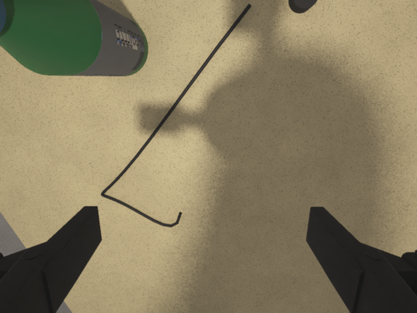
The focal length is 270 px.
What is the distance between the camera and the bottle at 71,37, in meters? 0.187
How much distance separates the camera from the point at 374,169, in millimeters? 359
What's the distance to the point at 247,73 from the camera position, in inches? 13.2
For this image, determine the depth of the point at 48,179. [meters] 0.401
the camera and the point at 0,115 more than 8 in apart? Yes.
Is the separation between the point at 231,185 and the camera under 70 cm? Yes.
